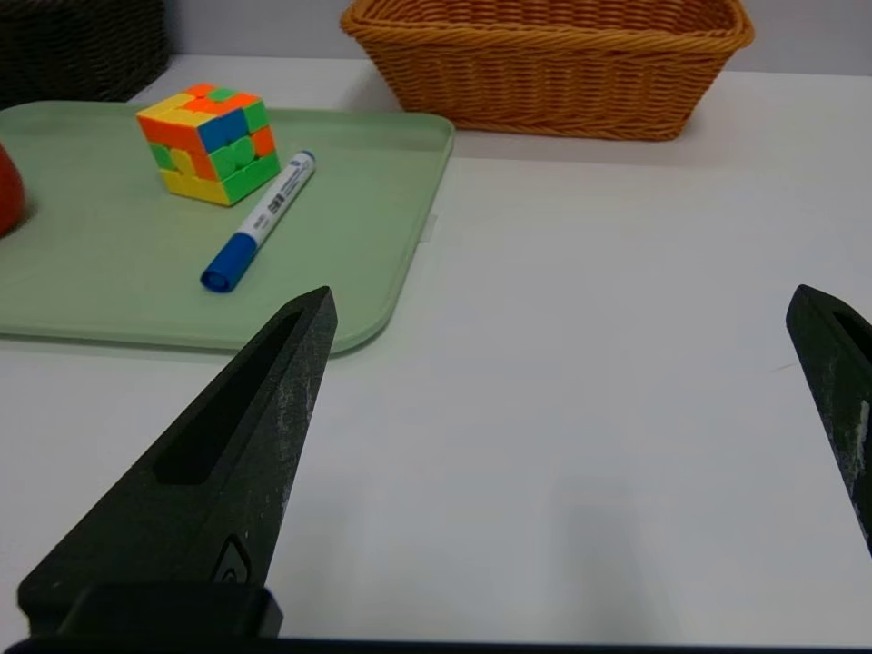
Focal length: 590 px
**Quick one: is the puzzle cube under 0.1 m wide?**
yep

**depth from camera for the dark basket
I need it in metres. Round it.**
0.46

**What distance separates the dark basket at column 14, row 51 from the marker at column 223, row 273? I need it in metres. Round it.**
0.34

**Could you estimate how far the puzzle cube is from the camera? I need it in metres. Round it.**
0.35

